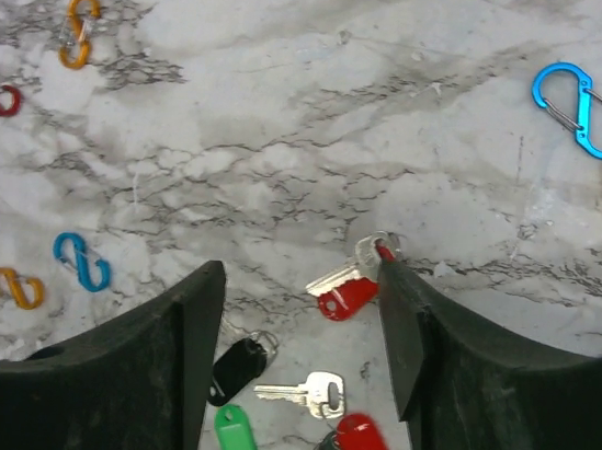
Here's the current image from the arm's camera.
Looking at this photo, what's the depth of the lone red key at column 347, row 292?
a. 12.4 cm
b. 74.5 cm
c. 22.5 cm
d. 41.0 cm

c.

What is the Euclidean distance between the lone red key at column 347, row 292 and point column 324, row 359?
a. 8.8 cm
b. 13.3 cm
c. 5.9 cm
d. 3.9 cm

d.

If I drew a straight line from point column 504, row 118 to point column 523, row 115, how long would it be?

0.8 cm.

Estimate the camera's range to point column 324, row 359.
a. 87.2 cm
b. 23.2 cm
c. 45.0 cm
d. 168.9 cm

b.

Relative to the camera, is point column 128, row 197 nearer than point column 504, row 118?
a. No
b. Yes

a.

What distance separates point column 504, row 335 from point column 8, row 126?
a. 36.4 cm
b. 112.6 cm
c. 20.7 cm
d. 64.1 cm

a.

